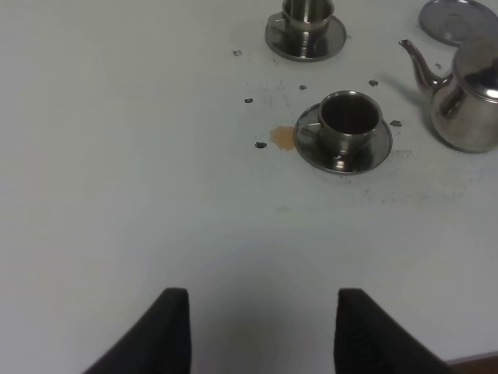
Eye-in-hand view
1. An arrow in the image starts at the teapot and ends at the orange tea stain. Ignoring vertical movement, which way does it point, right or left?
left
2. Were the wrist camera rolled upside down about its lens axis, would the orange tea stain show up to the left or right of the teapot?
right
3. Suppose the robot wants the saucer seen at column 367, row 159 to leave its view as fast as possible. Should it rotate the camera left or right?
left
